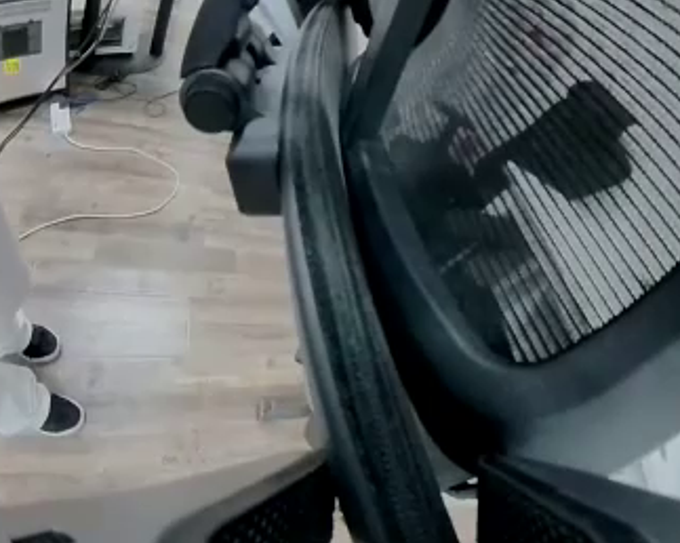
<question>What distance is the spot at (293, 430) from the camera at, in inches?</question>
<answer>34</answer>
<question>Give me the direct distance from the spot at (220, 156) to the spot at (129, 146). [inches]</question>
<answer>14</answer>
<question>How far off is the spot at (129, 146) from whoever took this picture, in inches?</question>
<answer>44</answer>
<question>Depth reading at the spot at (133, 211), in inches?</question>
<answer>39</answer>
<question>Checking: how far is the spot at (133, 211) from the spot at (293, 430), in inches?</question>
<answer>34</answer>
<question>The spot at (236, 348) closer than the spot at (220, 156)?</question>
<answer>yes</answer>
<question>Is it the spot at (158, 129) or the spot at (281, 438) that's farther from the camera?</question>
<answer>spot at (158, 129)</answer>
